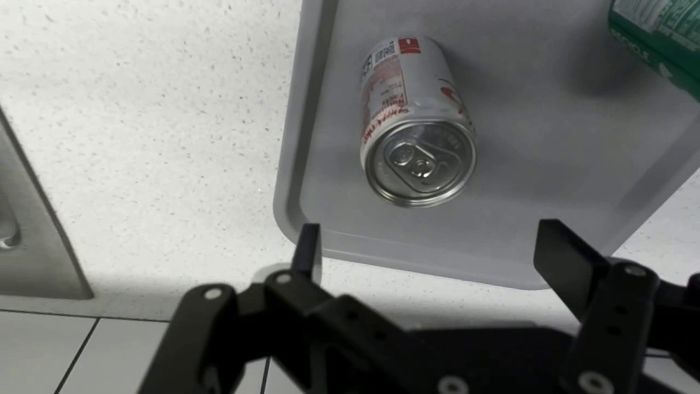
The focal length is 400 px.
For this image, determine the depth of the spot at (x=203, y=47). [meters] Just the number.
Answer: 0.261
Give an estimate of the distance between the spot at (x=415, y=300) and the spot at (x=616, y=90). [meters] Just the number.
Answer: 0.273
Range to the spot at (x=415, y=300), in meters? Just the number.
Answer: 0.436
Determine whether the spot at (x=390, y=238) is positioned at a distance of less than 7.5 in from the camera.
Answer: no
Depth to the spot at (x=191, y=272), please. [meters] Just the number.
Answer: 0.411
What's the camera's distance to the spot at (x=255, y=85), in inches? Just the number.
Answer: 10.9
